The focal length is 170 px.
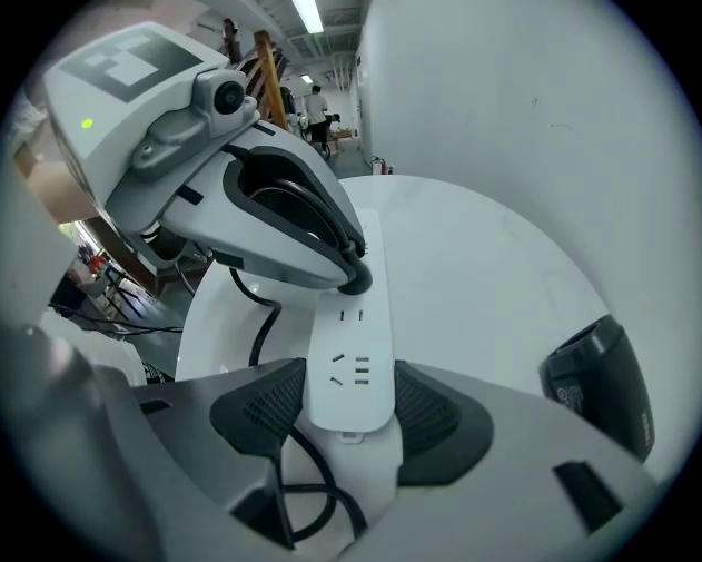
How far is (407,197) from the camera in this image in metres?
0.27

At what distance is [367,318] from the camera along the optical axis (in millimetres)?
102

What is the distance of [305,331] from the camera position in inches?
5.61

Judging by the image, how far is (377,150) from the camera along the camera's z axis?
1.65m

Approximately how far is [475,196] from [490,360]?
0.30m

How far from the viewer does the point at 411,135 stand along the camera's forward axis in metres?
0.76

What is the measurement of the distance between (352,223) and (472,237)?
192 mm

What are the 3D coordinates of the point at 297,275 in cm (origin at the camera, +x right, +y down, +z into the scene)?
(-2.6, -0.3, 7.9)

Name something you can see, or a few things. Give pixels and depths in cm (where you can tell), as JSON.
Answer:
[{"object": "white power strip", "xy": [354, 343], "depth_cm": 9.7}, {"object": "hair dryer", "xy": [597, 381]}]

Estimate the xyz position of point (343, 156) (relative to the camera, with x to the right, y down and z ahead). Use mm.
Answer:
(-173, -2683, 3126)

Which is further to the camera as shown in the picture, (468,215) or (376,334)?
(468,215)

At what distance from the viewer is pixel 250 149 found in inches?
2.66

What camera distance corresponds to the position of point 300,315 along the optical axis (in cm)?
15.2

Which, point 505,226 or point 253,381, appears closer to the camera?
point 253,381

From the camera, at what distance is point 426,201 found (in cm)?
25.2

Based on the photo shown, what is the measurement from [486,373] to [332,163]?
372.8 cm

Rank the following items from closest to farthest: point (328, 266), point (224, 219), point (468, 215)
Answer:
1. point (224, 219)
2. point (328, 266)
3. point (468, 215)

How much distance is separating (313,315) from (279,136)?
14.1cm
